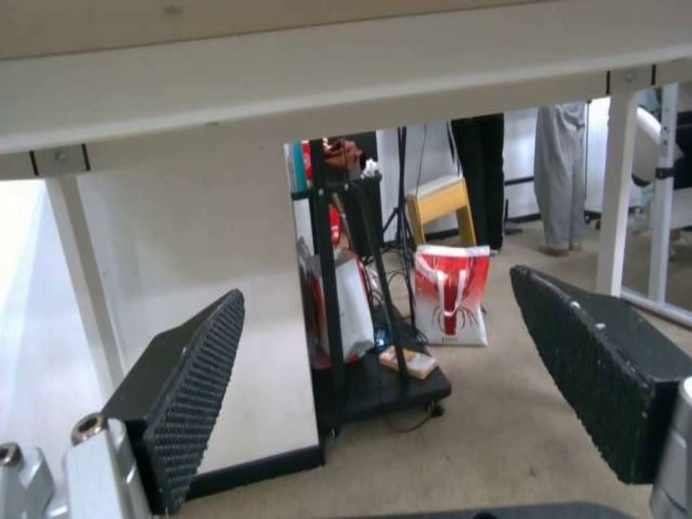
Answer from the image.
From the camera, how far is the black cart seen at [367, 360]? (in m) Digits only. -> 1.254
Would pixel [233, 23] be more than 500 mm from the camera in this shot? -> No.
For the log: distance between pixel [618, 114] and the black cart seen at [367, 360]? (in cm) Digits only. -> 88.2
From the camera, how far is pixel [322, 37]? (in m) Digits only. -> 0.265
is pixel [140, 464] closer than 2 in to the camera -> No.
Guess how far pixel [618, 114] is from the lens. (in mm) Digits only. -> 819
